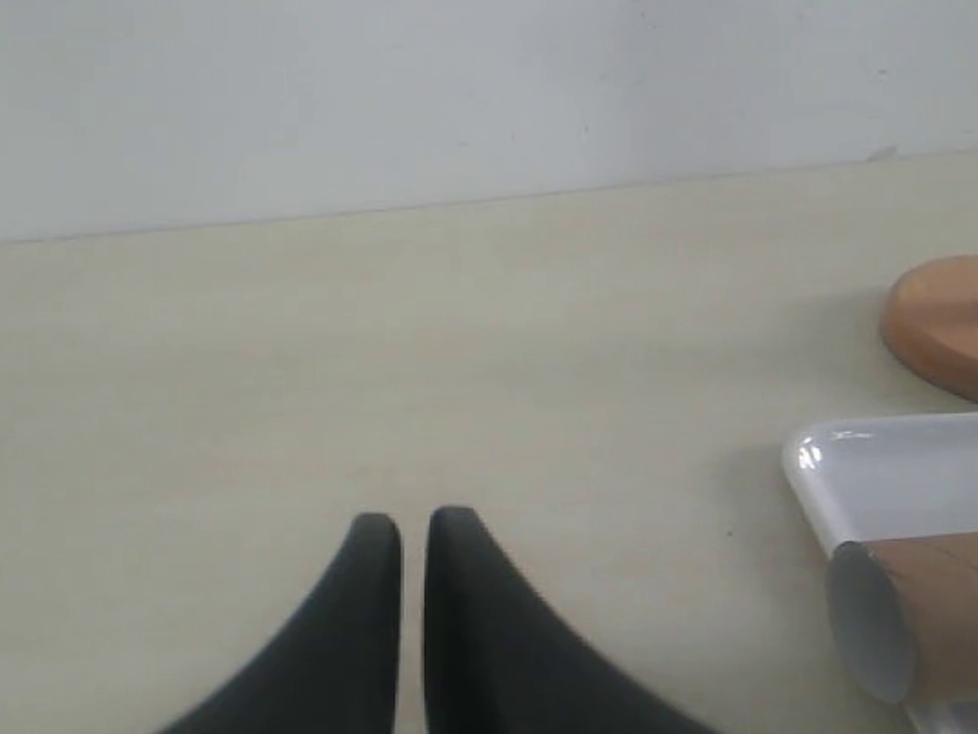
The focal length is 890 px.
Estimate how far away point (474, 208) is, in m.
0.67
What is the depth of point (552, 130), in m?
0.65
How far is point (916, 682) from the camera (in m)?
0.26
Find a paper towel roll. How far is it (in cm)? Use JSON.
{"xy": [911, 600], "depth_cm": 26.4}
